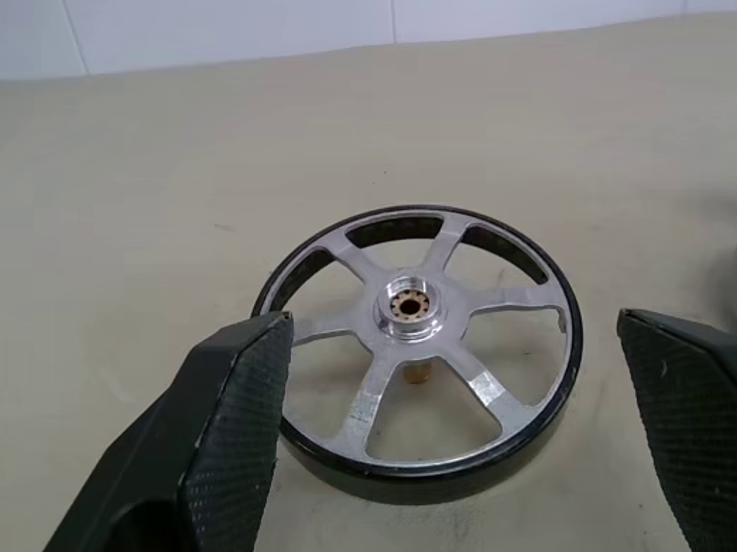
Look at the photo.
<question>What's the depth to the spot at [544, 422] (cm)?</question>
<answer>11.9 cm.</answer>
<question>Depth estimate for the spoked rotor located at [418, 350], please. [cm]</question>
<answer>13.0 cm.</answer>
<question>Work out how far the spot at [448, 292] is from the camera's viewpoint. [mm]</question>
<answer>140 mm.</answer>
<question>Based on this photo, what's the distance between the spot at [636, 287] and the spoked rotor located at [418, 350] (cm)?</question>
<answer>9.3 cm.</answer>
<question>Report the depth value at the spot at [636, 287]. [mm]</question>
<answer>181 mm.</answer>
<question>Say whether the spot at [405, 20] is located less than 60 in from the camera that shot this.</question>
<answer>Yes.</answer>
